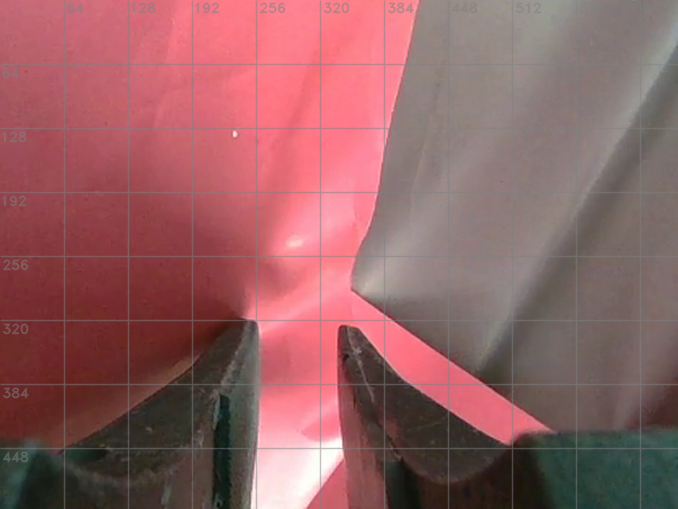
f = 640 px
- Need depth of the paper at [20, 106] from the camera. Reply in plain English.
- The distance between the lens and the paper at [20, 106] is 8.9 centimetres.
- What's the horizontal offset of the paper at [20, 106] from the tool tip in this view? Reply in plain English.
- The horizontal offset in the image from the tool tip to the paper at [20, 106] is 3.9 centimetres to the left.
